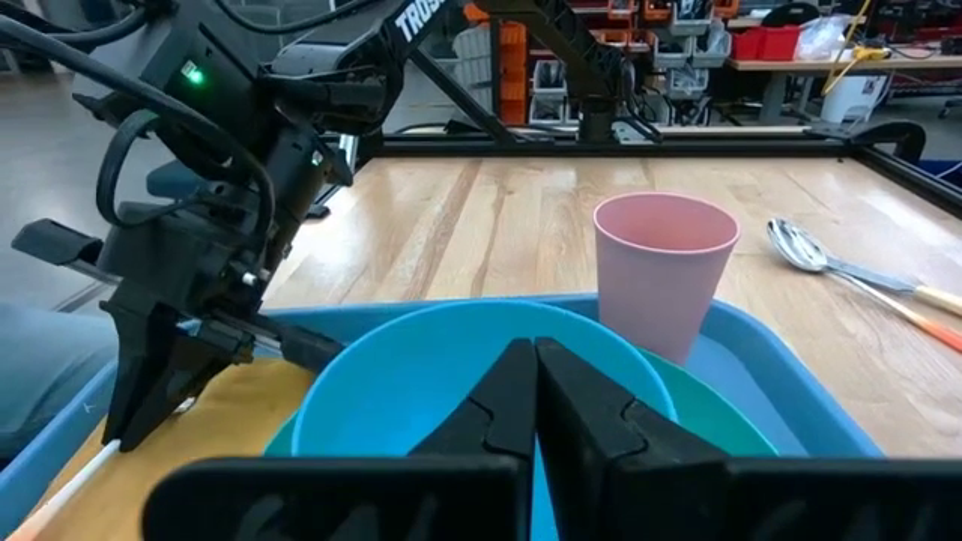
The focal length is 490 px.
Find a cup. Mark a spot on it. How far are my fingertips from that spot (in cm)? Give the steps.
Where the fingertips would meet: at (530, 355), depth ≈ 10.9 cm
Cup: at (666, 235), depth ≈ 31.7 cm
Forward = object depth − fingertip depth = 31.7 − 10.9 = 20.8 cm
Right of the fingertips ≈ 10.9 cm
Down from the fingertips ≈ -4.3 cm
Total distance = √(forward² + right² + down²) = √(20.8² + 10.9² + (-4.3)²) = 23.9 cm
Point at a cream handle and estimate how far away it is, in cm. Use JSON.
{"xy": [926, 293], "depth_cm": 38.6}
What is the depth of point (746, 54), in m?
2.099
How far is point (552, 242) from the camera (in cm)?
50.2
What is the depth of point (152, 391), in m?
0.269
